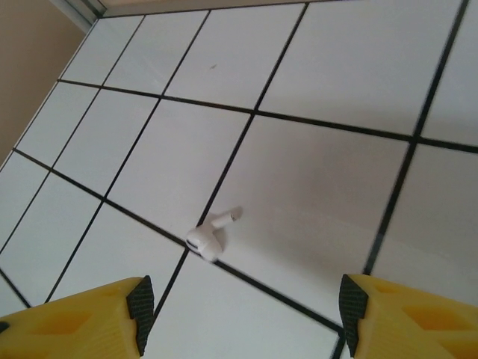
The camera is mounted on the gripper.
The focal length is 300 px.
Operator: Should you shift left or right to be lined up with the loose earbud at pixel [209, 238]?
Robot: left
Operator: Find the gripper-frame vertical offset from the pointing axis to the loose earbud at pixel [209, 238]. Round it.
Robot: down by 3cm
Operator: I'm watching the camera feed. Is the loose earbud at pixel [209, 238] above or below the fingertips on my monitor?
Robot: above
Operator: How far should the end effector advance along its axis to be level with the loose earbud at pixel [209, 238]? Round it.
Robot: approx. 7cm
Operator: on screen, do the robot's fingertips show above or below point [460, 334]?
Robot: above
